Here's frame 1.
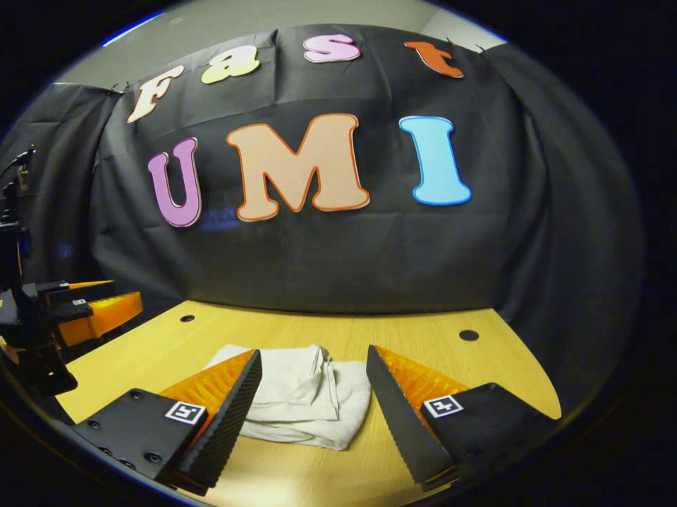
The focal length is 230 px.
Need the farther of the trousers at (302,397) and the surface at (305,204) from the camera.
The surface at (305,204).
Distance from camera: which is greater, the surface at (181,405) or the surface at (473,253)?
The surface at (473,253).
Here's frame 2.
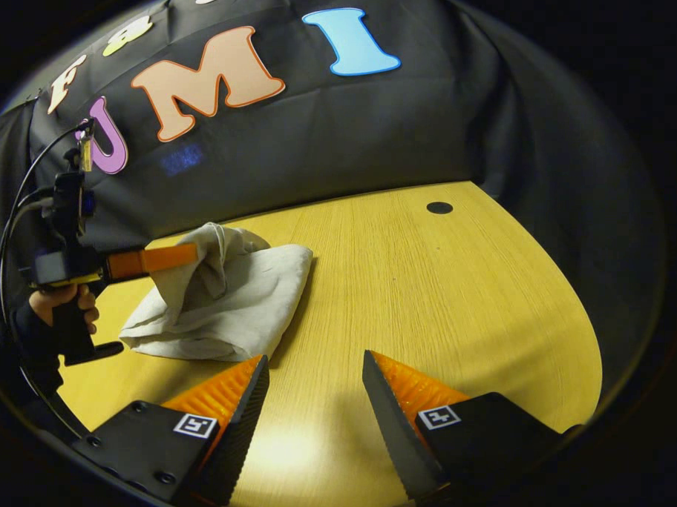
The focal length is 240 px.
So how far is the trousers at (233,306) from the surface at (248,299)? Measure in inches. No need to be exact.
Roughly 1 inch.
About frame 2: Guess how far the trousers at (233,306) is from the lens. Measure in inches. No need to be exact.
Roughly 12 inches.
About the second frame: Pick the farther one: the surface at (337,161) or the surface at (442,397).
The surface at (337,161).
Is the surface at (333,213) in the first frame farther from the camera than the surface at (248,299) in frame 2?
Yes.
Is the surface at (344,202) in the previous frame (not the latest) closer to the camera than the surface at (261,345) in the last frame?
No.
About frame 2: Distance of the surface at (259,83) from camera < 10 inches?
No.
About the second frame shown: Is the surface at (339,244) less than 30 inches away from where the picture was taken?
Yes.
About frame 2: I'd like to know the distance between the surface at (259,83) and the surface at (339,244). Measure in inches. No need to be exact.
Roughly 19 inches.
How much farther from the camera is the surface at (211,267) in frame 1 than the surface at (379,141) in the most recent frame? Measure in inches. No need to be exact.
7 inches.
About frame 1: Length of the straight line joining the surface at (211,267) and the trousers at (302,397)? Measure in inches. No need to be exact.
Roughly 23 inches.
